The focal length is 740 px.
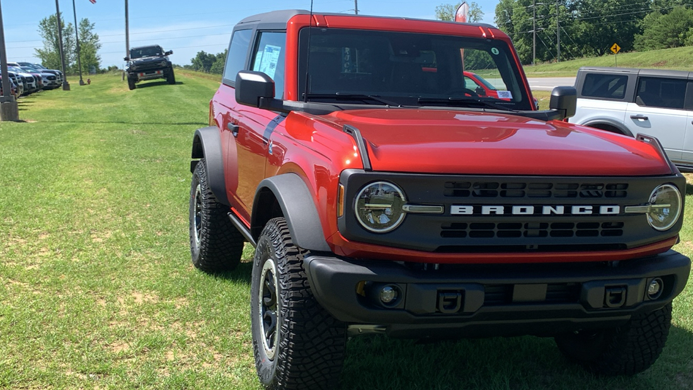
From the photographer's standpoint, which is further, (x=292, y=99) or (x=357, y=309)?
(x=292, y=99)

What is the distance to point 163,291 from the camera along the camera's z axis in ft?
18.0

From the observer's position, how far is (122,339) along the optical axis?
4.52 meters

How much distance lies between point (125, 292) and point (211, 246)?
2.33 feet

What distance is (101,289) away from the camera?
18.1 feet

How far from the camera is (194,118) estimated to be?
2157 centimetres

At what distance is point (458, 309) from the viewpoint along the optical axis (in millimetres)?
3068

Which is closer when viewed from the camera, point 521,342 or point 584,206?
point 584,206

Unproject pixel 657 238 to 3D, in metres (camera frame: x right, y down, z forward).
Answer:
(1.47, 0.20, 3.45)

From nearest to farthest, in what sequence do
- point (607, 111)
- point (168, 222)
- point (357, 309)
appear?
point (357, 309) → point (168, 222) → point (607, 111)

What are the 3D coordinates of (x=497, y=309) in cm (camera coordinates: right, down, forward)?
(65, 49, 314)

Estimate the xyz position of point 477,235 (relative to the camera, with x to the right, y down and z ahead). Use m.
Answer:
(0.56, 0.18, 3.16)

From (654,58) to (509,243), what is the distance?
58630mm

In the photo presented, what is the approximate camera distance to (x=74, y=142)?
15.3 metres

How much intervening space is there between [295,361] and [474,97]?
84.9 inches

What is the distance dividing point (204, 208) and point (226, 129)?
0.65m

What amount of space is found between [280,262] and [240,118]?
1.92 meters

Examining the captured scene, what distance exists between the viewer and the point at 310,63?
14.8 ft

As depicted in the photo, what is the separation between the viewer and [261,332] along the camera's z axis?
3.86 metres

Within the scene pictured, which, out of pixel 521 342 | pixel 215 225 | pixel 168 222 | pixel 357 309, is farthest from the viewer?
pixel 168 222

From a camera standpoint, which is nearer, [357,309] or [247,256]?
[357,309]

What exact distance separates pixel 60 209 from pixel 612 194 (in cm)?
662

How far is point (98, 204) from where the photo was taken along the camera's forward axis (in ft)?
28.5
